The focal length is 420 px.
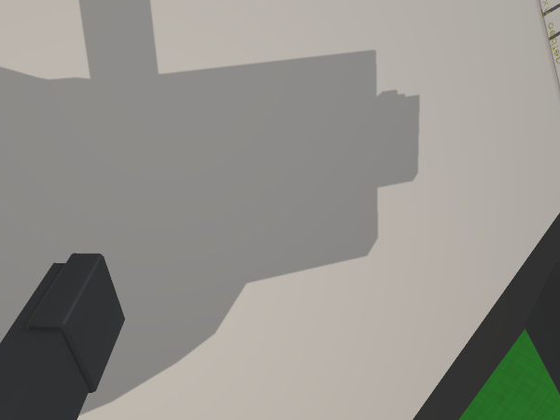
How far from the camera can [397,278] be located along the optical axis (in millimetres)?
197

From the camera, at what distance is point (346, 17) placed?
163 millimetres

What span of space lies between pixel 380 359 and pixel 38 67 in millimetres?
183

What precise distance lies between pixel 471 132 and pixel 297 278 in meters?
0.11

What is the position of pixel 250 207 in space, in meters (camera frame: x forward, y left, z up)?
(0.165, 0.011, 0.001)

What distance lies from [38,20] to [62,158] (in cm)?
4.3

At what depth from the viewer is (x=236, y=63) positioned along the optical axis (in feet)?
0.50

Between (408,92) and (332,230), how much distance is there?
0.07 meters

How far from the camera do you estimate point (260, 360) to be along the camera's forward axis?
18.0 centimetres

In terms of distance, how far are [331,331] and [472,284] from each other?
80 mm

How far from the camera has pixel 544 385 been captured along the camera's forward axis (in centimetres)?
53.1

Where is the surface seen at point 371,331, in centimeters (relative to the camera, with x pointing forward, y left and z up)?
(19.8, -4.3, -5.6)

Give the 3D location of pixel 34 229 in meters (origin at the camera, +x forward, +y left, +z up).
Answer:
(0.140, 0.081, -0.006)

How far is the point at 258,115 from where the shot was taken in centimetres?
15.9

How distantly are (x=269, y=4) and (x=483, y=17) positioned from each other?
10.0cm

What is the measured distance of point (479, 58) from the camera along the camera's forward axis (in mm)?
189

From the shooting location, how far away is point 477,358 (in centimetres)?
22.9

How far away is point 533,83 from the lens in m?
0.20
